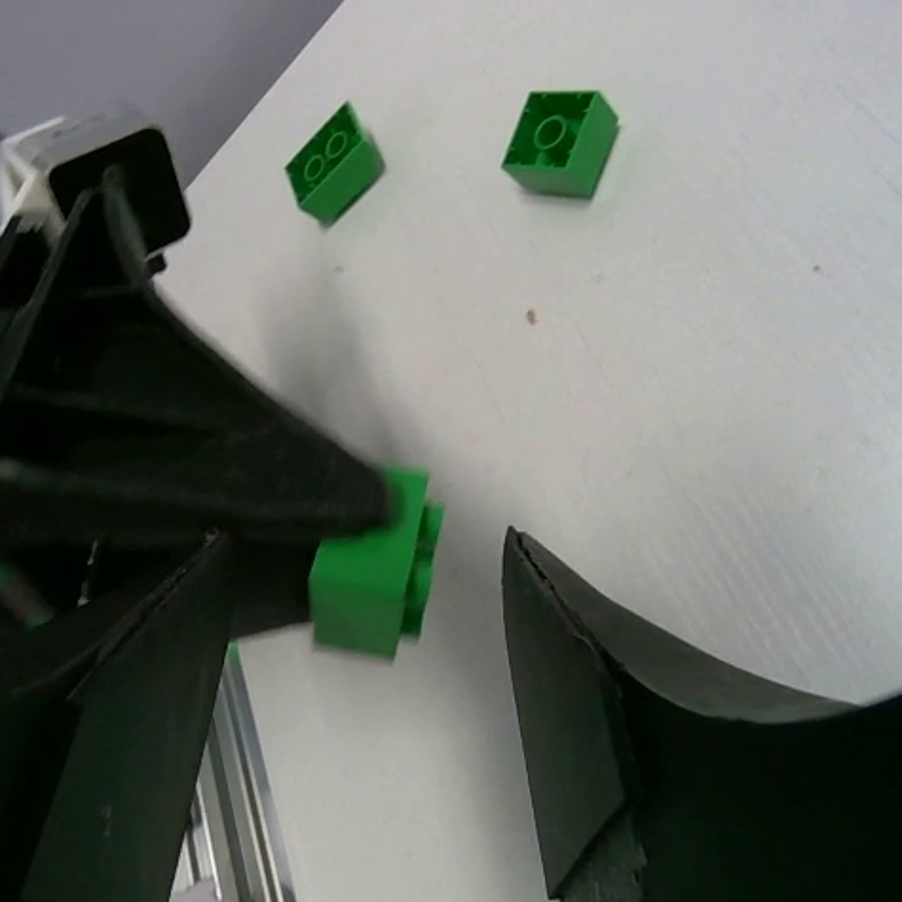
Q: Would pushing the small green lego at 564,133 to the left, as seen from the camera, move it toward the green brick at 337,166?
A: yes
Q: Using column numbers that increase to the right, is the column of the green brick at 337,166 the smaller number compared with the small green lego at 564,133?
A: yes
